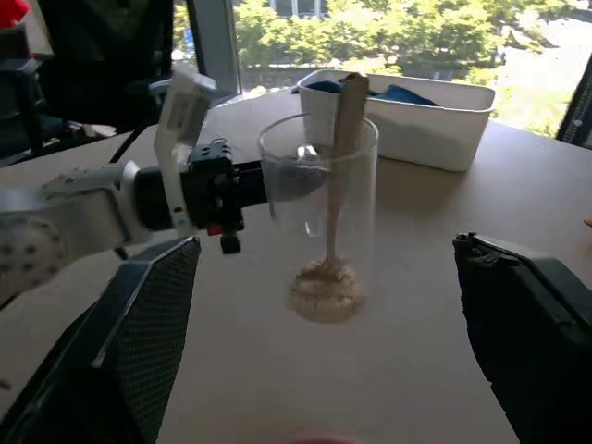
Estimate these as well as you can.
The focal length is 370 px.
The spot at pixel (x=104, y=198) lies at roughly 0.247 metres from the camera.
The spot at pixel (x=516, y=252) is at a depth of 0.078 metres.
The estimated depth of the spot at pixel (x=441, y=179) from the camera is 0.487 metres.
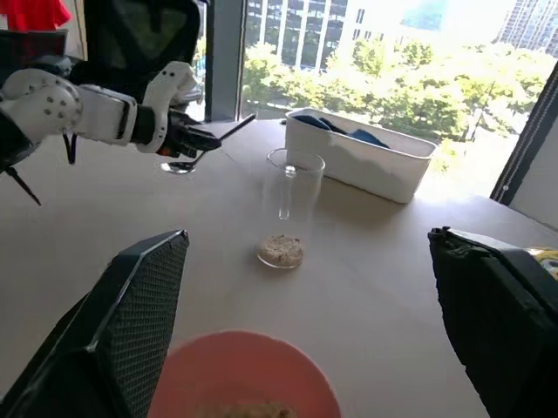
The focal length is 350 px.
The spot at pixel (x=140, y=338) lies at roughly 0.069 metres from the camera.
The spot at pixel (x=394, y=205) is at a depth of 0.580 metres.
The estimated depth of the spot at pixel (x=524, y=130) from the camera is 0.743 metres.
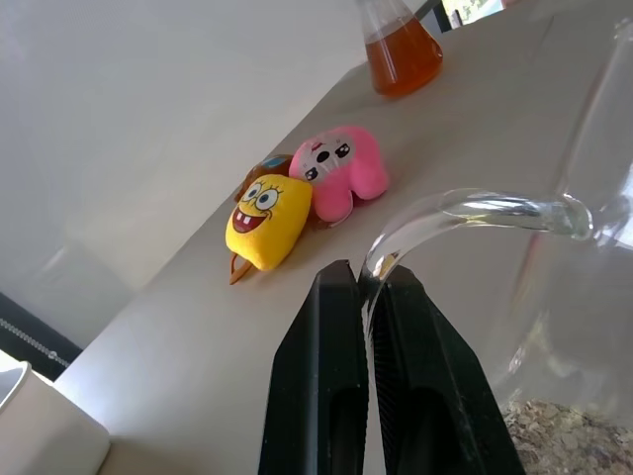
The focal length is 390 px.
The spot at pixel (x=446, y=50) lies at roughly 0.537 metres from the camera.
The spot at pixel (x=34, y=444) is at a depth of 0.243 metres.
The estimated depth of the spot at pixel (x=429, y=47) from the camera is 0.467 metres.
